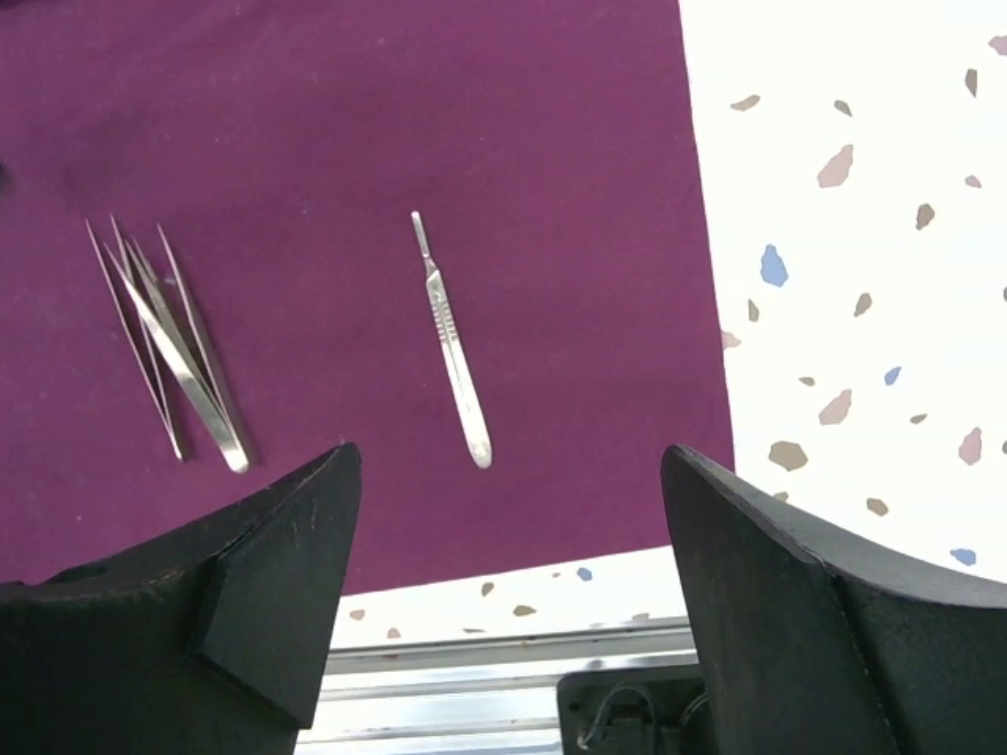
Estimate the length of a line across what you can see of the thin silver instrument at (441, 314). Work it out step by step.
Physical size: about 13.6 cm
Opposite edges: (413, 213), (485, 467)
Size in the image = sqrt((485 - 413)^2 + (467 - 213)^2) = 264 px
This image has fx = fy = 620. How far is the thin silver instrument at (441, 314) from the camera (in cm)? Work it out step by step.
Depth = focal length * physical size / size in the image = 620 * 13.6 / 264 = 31.9 cm
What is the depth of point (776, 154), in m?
0.292
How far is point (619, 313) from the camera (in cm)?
31.1
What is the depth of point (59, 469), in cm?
34.5
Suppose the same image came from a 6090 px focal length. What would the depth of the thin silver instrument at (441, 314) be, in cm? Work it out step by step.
Depth = focal length * physical size / size in the image = 6090 * 13.6 / 264 = 313.7 cm
